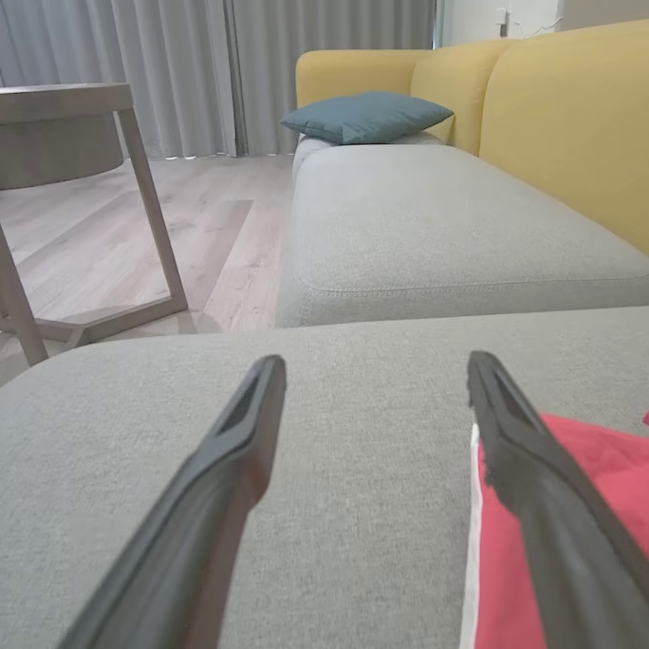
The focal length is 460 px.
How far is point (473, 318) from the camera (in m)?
0.463
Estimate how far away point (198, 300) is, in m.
1.341
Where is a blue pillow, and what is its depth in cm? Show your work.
Pixel: (376, 116)
Edge pixels: (281, 120), (451, 115)
Apparent span = √((451 - 281)² + (120 - 115)²) = 170 px
Real span ≈ 65.4 cm
Depth = focal length · real span / apparent span = 460 · 65.4 / 170 = 177.0 cm
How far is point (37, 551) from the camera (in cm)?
23.4
